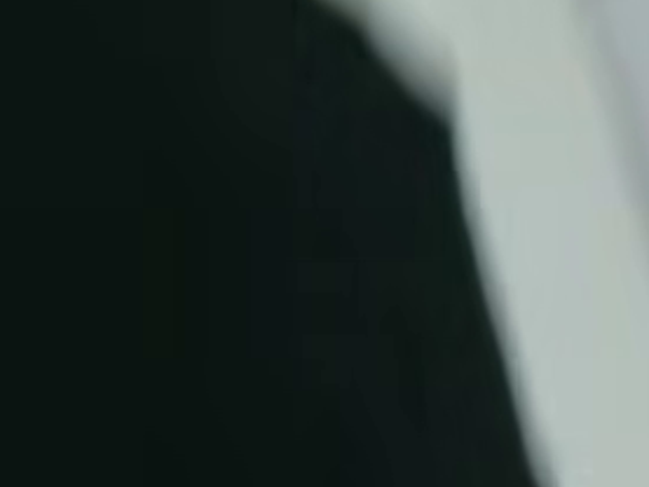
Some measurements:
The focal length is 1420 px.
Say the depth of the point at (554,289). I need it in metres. 0.774m
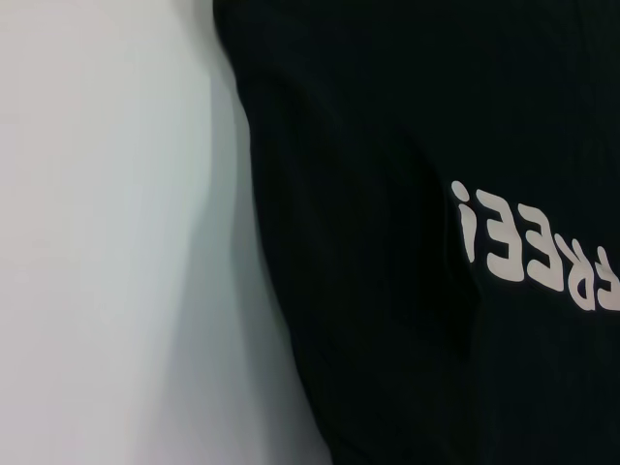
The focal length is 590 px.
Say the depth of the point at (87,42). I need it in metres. 0.209m
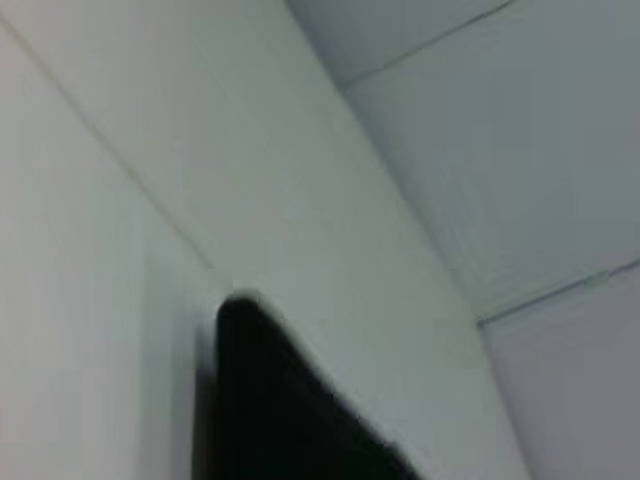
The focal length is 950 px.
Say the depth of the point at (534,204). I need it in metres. 1.091m
